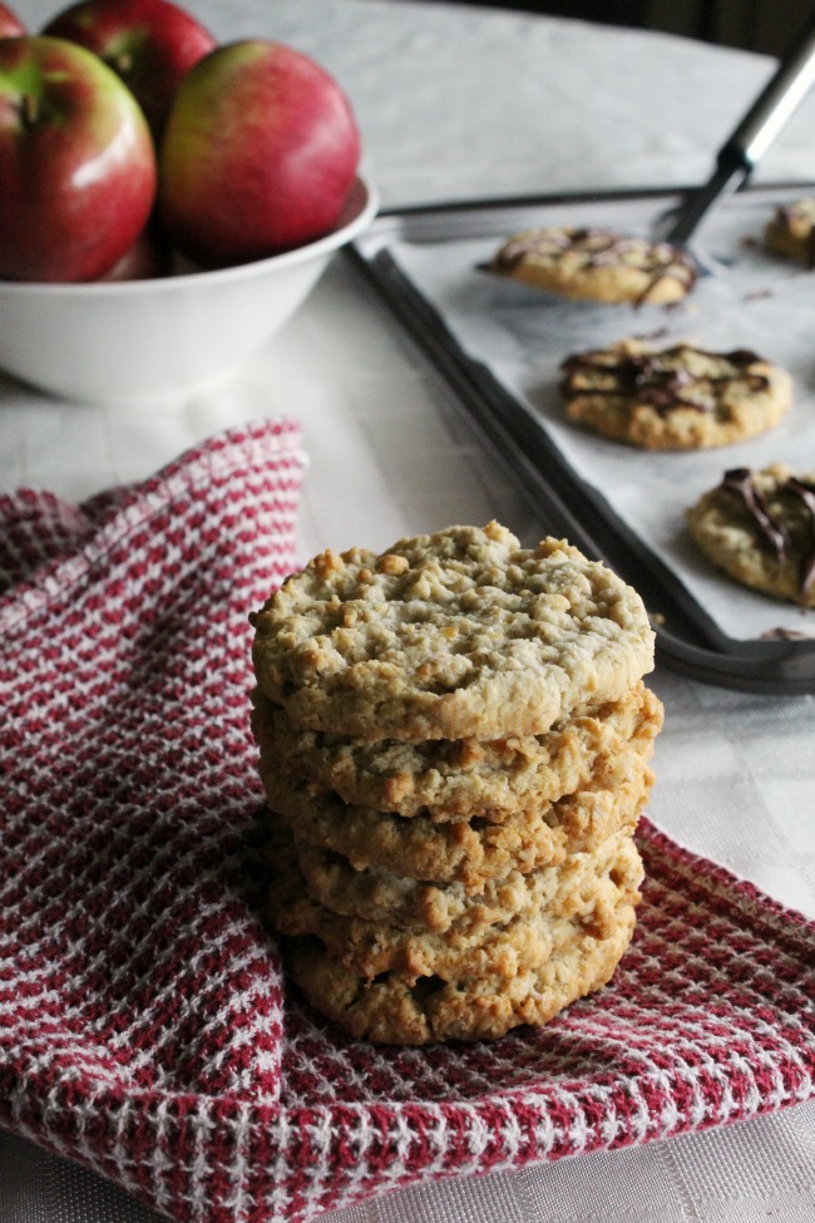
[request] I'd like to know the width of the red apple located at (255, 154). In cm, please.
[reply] 6.8
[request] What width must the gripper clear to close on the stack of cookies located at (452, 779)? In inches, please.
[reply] 3.1
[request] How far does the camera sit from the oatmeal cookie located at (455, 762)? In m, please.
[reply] 0.411
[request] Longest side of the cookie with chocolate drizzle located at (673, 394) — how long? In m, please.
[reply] 0.069
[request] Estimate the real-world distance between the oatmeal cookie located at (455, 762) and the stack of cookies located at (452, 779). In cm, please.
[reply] 0.4
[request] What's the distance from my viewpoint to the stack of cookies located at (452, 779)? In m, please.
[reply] 0.411
